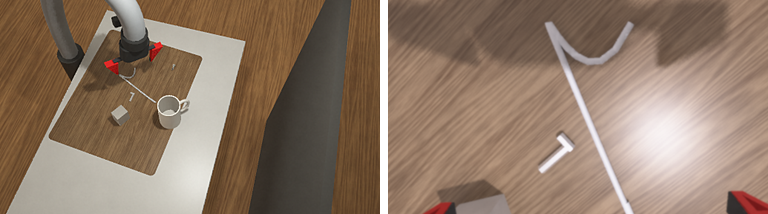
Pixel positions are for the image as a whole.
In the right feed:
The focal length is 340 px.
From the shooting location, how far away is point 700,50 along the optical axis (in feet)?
0.774

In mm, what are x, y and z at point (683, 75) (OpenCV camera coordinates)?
(76, -23, 241)

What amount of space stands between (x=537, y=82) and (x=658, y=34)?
0.313 feet

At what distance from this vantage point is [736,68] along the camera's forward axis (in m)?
0.236

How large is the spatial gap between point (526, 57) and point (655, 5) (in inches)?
3.93

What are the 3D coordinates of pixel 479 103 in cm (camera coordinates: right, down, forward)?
(-7.7, -0.3, 26.5)

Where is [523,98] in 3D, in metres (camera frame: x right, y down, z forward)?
(-0.042, -0.007, 0.260)

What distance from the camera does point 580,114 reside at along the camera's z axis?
25.7 centimetres

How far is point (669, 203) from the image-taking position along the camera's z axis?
26.3cm

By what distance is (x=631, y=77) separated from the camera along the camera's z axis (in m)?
0.246

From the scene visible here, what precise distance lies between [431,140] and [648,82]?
0.586ft

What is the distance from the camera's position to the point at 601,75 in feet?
0.815

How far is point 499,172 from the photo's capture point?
276mm

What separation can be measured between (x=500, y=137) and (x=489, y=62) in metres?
0.059

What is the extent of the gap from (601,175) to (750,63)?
0.136m

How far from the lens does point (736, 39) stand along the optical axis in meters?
0.231

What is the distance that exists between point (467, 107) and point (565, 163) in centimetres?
8.9

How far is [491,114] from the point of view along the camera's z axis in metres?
0.266
